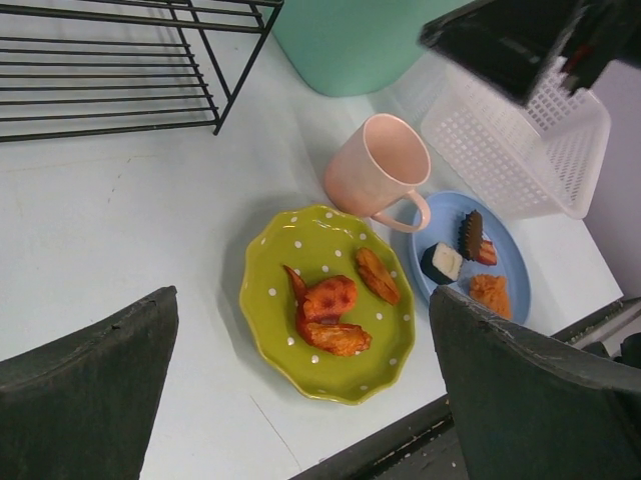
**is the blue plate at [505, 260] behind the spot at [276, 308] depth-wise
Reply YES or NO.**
YES

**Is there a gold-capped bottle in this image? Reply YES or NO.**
NO

